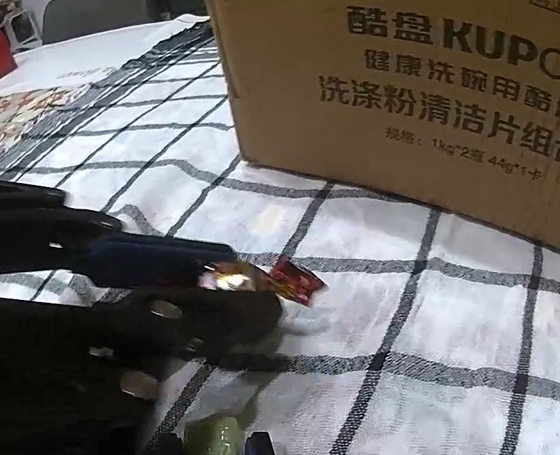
Depth ordering question: the spot at (373, 260) in front of the spot at (239, 308) relative to the camera? Yes or no?
no
Say which is nearer to the lens: the spot at (319, 310) or the spot at (375, 368). Tell me briefly.
The spot at (375, 368), it seems.
Tell me the distance from the viewpoint to the spot at (512, 339). Tell me briefly.
The camera is 14.1 cm from the spot at (512, 339).
the depth at the spot at (22, 26)? Tell me briefly.
The depth is 169.4 cm.
From this vantage point, how far off is the spot at (377, 445)? Tell me briefly.
About 11.6 cm.
